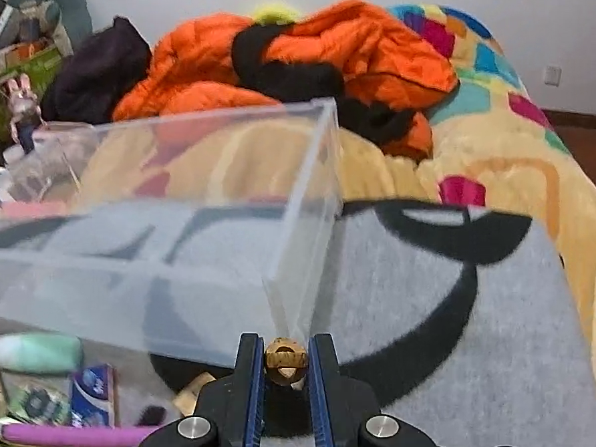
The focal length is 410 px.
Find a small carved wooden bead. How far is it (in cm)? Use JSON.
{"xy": [286, 362], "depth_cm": 11.7}
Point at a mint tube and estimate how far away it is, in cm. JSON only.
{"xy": [37, 352], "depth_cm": 21.6}
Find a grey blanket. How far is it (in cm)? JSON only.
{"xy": [455, 337], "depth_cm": 19.5}
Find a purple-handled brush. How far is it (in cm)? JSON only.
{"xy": [47, 434], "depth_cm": 16.2}
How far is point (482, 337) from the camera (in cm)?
19.2
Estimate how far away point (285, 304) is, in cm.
16.4
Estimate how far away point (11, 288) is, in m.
0.22
